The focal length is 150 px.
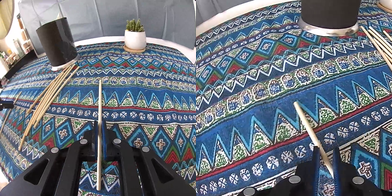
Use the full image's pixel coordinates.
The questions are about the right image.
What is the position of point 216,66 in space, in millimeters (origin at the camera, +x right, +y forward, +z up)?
(-129, 214, 54)

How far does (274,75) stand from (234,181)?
130mm

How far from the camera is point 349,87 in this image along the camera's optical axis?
16.2 cm

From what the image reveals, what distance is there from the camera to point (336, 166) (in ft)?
0.277

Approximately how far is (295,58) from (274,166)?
5.46 inches

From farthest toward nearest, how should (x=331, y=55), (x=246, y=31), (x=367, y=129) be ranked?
(x=246, y=31) > (x=331, y=55) > (x=367, y=129)

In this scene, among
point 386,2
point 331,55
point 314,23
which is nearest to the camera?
point 331,55

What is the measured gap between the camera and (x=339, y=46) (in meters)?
0.205

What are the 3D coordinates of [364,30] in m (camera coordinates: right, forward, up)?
(0.122, 0.229, 0.129)

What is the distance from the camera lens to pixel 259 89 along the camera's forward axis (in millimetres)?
172

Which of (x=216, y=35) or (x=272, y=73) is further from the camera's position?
(x=216, y=35)

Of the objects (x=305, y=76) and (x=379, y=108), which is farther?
(x=305, y=76)

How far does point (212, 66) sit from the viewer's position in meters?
0.216

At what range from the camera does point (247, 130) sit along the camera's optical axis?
14.5 cm

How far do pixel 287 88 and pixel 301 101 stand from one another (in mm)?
23

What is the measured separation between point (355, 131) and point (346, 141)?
0.58 inches

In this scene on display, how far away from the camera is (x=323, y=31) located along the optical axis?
8.85 inches

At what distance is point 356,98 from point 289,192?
123 mm

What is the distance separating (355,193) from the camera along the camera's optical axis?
0.195 feet

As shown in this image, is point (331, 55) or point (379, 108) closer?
point (379, 108)

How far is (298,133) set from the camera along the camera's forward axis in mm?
137

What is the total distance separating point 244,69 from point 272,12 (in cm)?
19.8

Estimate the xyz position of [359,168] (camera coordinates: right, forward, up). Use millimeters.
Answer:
(57, 110, -63)
